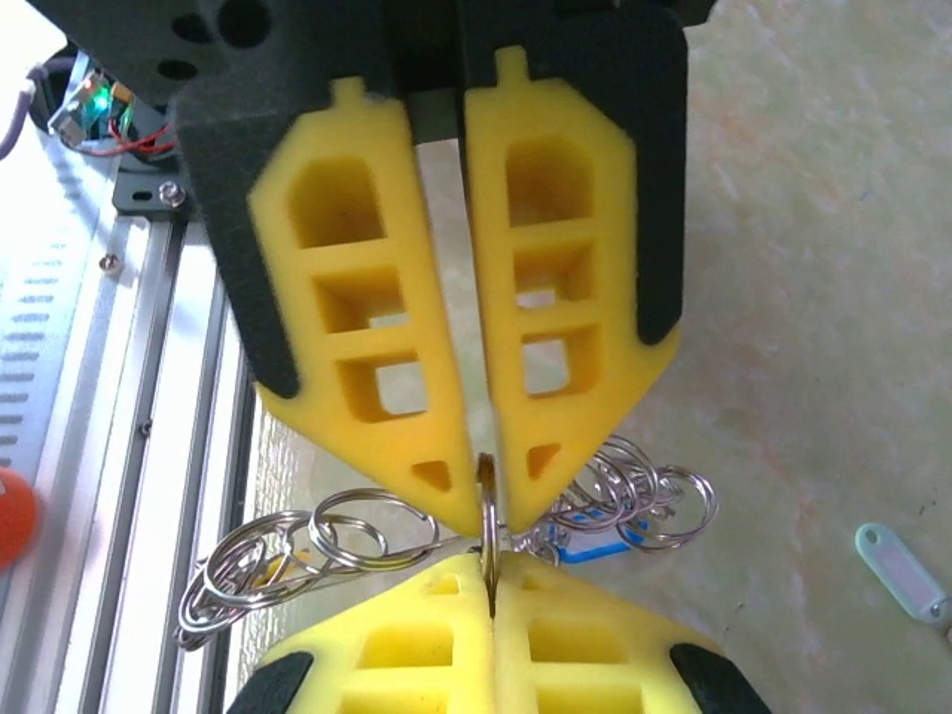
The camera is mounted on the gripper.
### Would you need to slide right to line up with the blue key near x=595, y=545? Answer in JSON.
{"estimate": true}

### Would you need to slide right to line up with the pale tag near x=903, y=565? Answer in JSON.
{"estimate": true}

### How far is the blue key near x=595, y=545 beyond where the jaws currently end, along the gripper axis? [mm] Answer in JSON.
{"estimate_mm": 140}

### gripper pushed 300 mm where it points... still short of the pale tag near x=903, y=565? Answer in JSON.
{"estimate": false}

